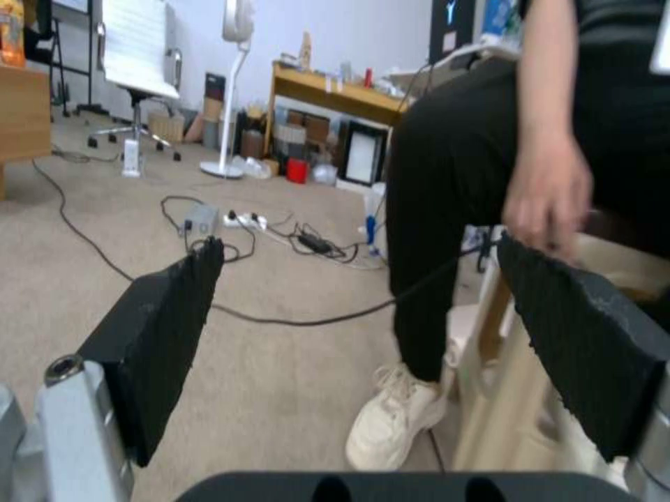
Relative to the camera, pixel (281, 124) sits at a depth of 3.47 m.
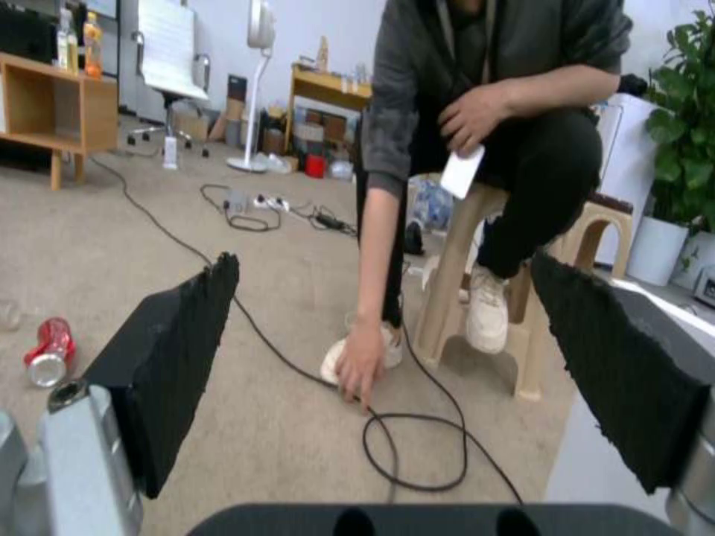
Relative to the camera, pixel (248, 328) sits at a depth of 1.02 m.
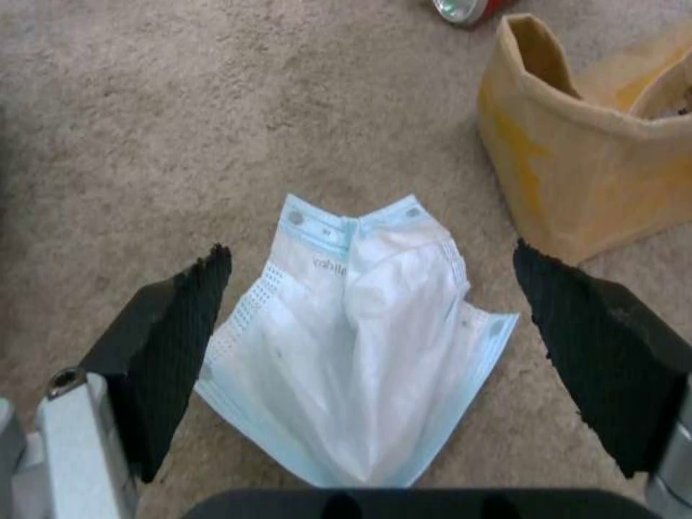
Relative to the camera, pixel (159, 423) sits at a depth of 0.08 m.
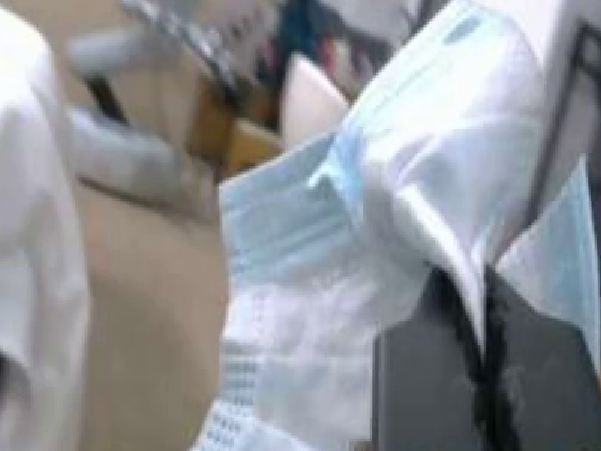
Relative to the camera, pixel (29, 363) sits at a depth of 0.88 m.
